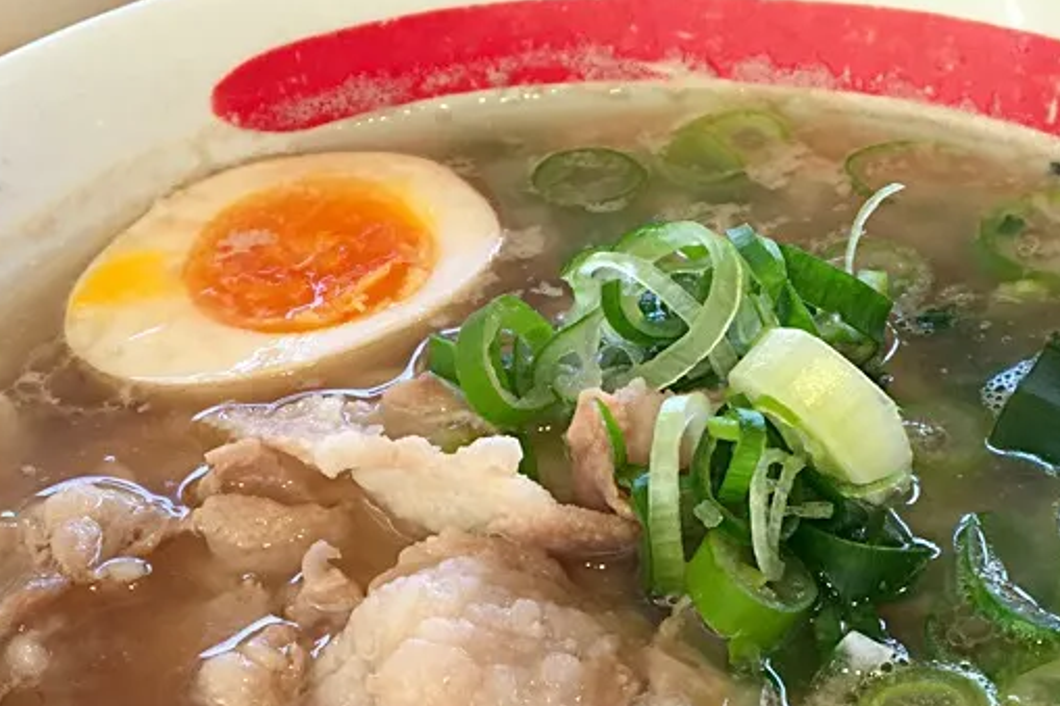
[request] What's the depth of the orange egg yolk in this frame?
[reply] Roughly 0.325 meters
[request] Which of the orange egg yolk and the halved soft-boiled egg is the physically bigger object?
[reply] The halved soft-boiled egg
[request] Now find how far the orange egg yolk @ (307, 257) is from the halved soft-boiled egg @ (280, 271).
[reply] Roughly 0.004 meters
